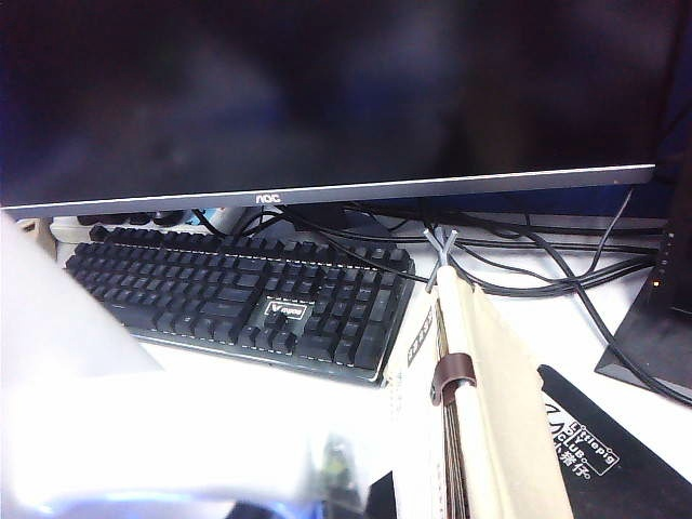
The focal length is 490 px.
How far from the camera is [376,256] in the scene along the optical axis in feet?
1.569

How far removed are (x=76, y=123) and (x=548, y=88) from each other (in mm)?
377

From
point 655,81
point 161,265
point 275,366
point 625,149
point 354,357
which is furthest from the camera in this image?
point 161,265

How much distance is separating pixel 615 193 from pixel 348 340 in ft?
1.038

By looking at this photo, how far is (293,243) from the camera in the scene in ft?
1.714

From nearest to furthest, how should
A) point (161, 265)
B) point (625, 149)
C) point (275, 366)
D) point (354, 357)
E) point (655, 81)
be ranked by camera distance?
point (655, 81) → point (625, 149) → point (354, 357) → point (275, 366) → point (161, 265)

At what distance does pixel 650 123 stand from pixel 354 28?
0.213 m

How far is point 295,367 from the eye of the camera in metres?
0.442

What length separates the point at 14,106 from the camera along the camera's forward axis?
0.417m

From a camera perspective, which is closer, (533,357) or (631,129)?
(631,129)

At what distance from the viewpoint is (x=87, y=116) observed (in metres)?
0.411

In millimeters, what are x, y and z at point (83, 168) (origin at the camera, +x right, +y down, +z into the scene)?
(-247, -82, 454)

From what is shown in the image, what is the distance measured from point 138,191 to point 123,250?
161 millimetres

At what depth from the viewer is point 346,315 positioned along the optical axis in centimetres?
44.8

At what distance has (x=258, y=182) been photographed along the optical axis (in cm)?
43.1

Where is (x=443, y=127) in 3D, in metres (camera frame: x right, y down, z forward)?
(0.068, -0.098, 0.367)

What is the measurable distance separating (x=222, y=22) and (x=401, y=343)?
0.881 feet

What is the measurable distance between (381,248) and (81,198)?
0.297 m

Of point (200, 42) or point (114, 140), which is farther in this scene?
point (114, 140)

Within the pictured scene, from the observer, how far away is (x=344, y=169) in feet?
1.335

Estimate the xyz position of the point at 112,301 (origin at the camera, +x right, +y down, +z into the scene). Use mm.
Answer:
(-261, 47, 540)

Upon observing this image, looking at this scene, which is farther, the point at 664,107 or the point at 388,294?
the point at 388,294

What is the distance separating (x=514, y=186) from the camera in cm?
39.0
